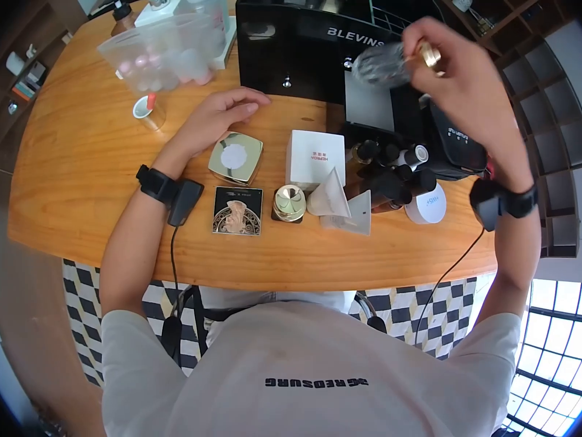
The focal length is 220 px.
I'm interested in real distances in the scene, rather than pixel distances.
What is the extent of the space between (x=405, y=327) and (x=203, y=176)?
1406 mm

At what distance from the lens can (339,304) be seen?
500 millimetres

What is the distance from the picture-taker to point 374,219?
35.6 cm

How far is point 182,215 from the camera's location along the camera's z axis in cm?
29.0

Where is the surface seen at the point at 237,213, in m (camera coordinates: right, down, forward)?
(-0.074, -0.007, 0.308)

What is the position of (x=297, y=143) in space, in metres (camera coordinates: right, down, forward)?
(0.008, -0.095, 0.276)

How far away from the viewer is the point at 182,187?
279mm

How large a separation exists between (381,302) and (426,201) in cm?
100.4

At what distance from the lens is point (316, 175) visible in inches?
10.83

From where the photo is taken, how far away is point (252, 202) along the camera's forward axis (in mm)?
314

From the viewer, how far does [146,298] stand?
977 millimetres

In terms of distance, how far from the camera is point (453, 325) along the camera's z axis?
1229 mm

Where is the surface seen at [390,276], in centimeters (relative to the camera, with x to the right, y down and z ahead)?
(17.3, 10.2, 35.4)

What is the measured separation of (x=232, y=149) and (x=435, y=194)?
1.128ft

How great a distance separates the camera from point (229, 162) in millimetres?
285

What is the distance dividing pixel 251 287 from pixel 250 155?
193 mm
